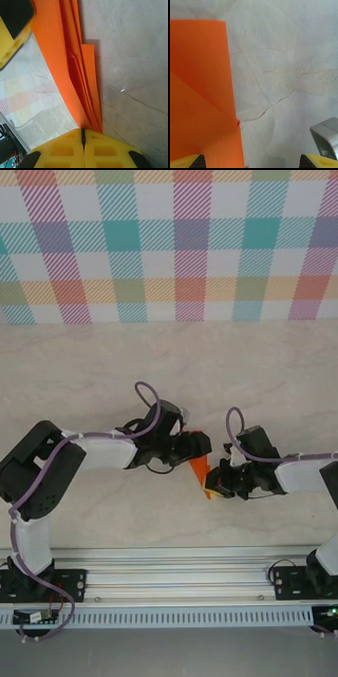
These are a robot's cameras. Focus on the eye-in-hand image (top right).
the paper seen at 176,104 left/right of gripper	Left
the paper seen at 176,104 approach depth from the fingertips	0.9 centimetres
